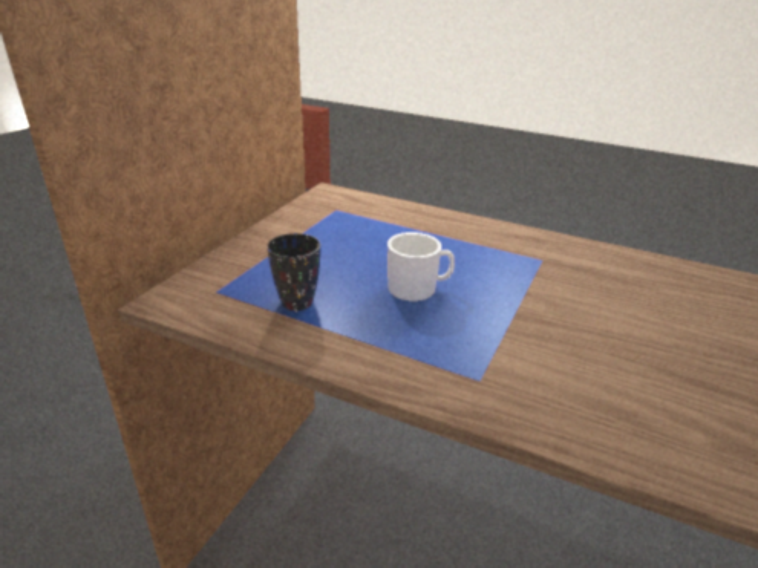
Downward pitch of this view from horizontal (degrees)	32°
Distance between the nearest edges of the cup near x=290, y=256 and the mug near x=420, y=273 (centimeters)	12.8 centimetres
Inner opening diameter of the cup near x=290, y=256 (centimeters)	8.8 centimetres
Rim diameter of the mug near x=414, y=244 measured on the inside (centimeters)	8.9 centimetres
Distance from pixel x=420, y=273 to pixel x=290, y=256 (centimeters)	24.0 centimetres
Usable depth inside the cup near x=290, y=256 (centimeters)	11.2 centimetres
